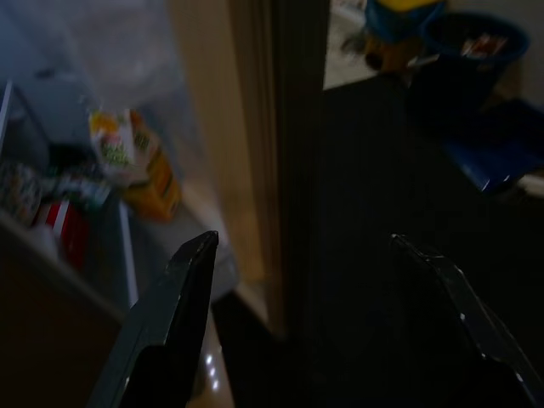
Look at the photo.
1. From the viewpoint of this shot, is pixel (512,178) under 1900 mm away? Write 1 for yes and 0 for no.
1
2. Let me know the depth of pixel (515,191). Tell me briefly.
Roughly 973 mm.
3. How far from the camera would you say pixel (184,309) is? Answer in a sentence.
That's 74 mm.
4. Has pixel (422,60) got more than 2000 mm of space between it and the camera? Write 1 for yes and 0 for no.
0
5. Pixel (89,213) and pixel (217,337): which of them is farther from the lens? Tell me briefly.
Looks like pixel (217,337).
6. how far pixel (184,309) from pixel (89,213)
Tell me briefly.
Estimated: 687 mm.
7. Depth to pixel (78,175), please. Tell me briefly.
709 mm, roughly.
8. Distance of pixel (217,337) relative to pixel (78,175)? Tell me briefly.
Estimated: 470 mm.
